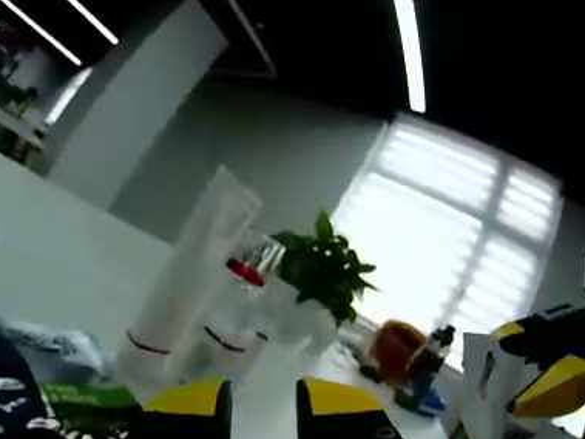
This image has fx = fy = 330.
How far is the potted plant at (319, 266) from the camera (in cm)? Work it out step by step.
Actual span ≈ 31.4 cm
Opposite edges: (287, 230), (354, 305)
Span in pixels = √((354 − 287)² + (305 − 230)²) = 101 px
Distance from the camera = focal length × actual span / span in pixels = 330 × 31.4 / 101 = 102.6 cm
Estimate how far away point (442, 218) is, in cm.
220.3
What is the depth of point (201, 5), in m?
2.506
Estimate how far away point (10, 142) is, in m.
2.370
